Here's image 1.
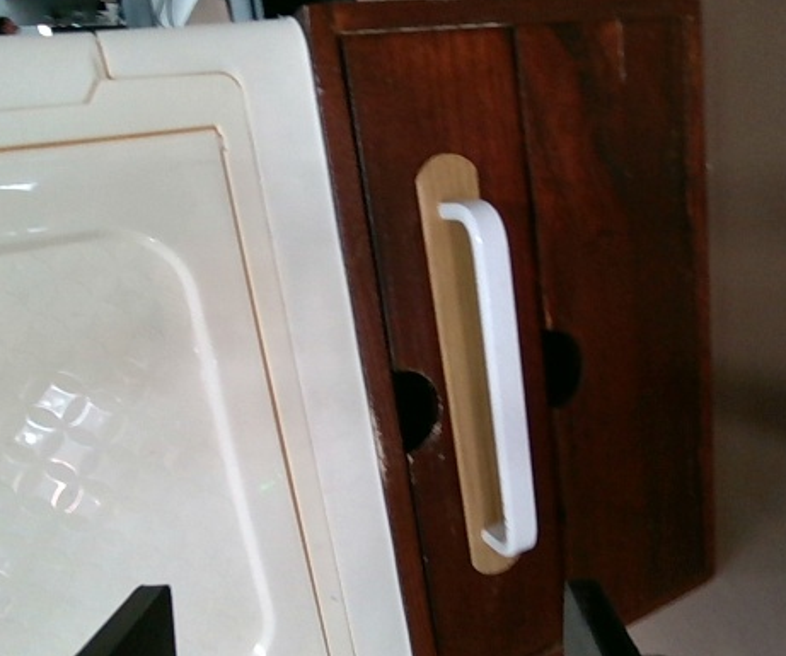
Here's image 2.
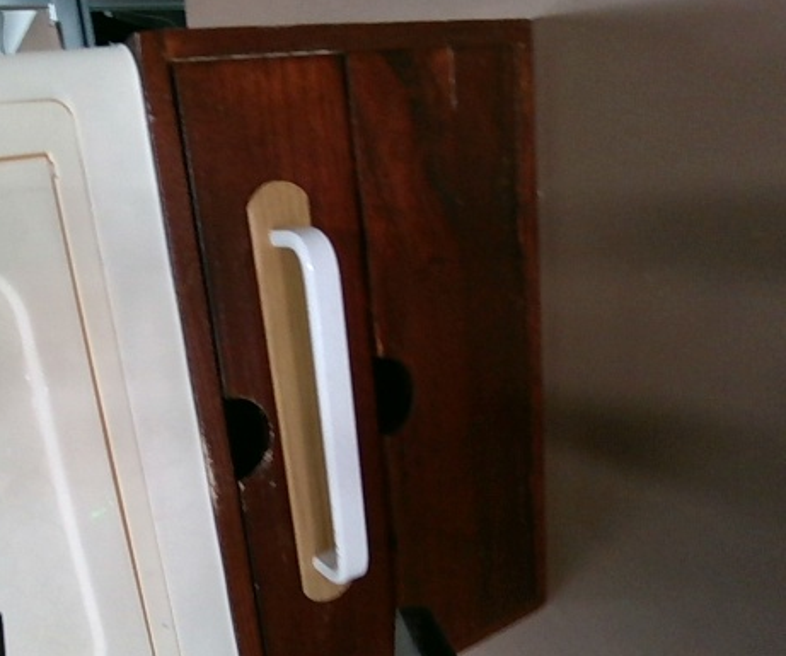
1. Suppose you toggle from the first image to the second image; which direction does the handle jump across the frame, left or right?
left
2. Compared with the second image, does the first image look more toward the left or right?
left
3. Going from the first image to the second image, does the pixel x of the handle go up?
no
